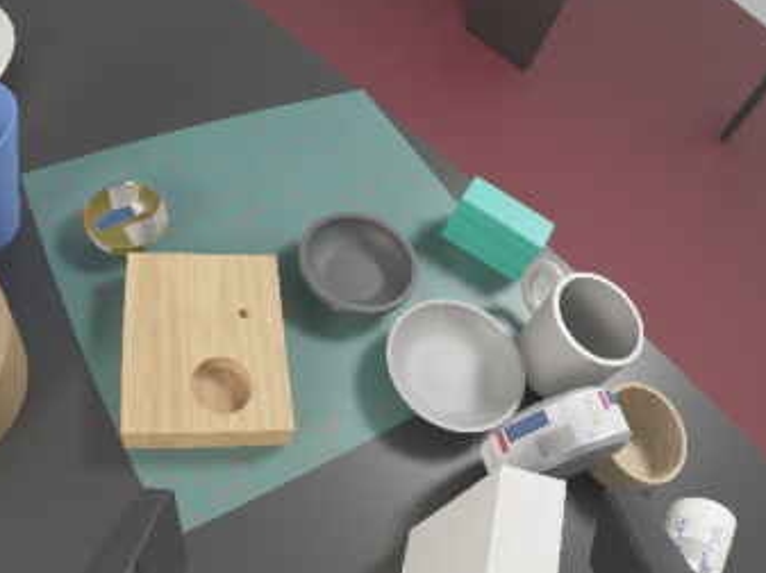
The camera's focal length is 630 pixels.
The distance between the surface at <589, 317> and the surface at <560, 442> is 0.152 m.
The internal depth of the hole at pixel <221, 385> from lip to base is 0.014 m.
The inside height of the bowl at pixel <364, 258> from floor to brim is 0.019 m.
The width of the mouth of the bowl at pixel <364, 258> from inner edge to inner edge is 0.072 m.
